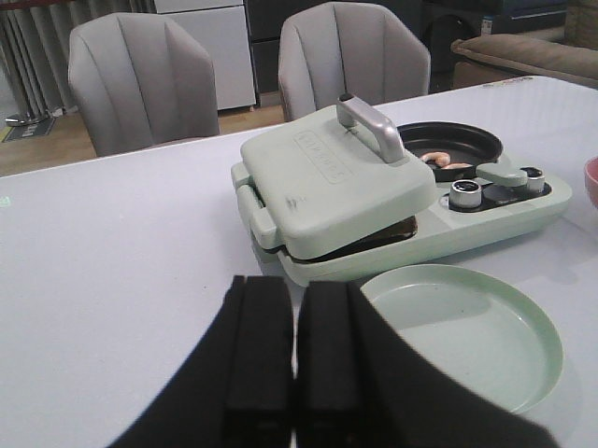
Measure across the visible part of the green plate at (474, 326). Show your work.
True span ~ 17.2 cm
Edge pixels: (392, 270), (556, 382)
Span in pixels = sqrt((556 - 392)**2 + (382 - 270)**2) = 199 px
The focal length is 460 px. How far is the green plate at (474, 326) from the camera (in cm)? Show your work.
Depth = focal length * true span / span in pixels = 460 * 17.2 / 199 = 39.8 cm
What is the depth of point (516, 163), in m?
0.600
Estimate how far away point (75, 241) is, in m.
0.630
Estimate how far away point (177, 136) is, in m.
1.777
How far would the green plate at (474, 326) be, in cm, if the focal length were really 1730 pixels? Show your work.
Depth = focal length * true span / span in pixels = 1730 * 17.2 / 199 = 149.5 cm
